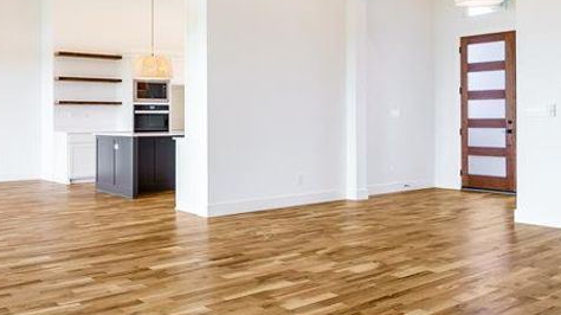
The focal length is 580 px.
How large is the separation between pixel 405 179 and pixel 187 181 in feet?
11.7

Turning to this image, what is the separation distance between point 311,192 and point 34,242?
331cm

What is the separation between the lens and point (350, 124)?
24.7 feet

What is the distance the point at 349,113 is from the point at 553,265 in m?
3.81

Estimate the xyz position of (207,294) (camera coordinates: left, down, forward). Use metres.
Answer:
(0.43, 0.80, 3.56)

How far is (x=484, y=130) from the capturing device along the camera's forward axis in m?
8.60

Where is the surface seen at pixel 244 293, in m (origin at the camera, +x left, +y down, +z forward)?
(0.21, 0.80, 3.57)

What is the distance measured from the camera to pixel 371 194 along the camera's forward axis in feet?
26.3

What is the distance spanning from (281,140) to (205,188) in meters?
1.17

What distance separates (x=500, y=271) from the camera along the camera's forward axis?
3.96m

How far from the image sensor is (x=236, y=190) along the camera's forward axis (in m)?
6.58

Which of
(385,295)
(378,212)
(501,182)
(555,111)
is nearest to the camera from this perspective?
(385,295)

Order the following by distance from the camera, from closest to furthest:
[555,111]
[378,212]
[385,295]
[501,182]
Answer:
[385,295]
[555,111]
[378,212]
[501,182]

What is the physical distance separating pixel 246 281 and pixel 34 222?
10.9 feet

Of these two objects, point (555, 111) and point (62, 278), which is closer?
point (62, 278)

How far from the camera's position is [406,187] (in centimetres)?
868

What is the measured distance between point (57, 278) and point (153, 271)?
61 cm

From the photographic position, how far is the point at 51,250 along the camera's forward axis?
4834 millimetres

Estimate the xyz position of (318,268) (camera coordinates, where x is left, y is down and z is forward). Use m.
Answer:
(-0.27, 0.76, 4.13)

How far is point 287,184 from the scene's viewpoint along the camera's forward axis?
7.07 m

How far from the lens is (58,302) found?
11.4 feet

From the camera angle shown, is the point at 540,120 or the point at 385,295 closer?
the point at 385,295

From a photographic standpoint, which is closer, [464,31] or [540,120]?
[540,120]
